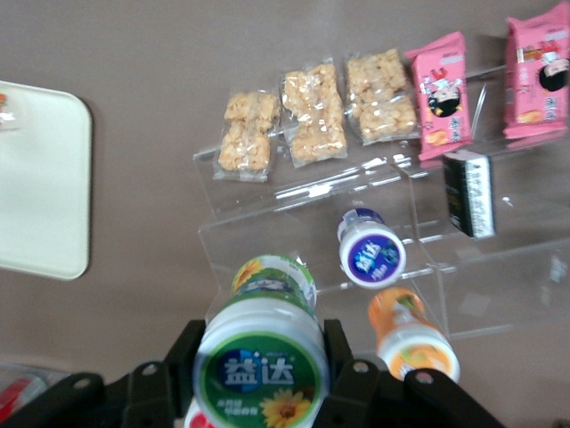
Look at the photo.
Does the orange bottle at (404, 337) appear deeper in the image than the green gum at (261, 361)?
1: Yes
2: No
1: Yes
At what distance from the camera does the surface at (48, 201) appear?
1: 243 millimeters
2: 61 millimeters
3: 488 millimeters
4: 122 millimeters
3: 488 millimeters
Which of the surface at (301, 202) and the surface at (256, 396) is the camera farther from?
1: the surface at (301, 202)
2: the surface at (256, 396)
1: the surface at (301, 202)
